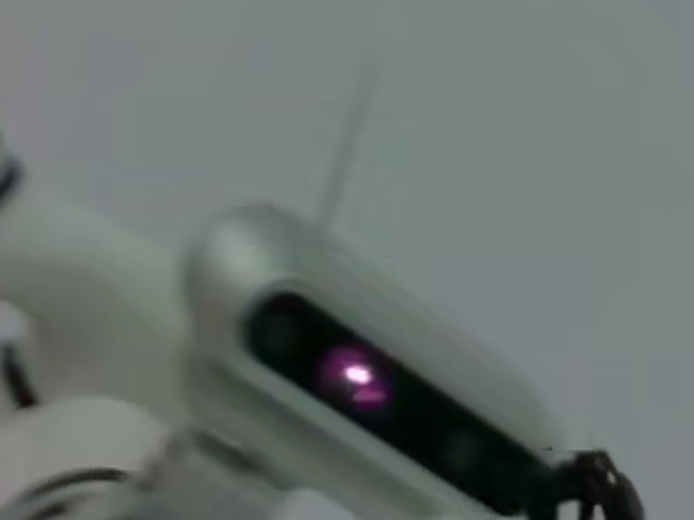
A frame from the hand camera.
camera depth of point (x=521, y=130) ... 72.6 cm
point (x=257, y=46) range from camera ... 70.3 cm
point (x=625, y=78) distance from point (x=304, y=160) ... 16.0 cm
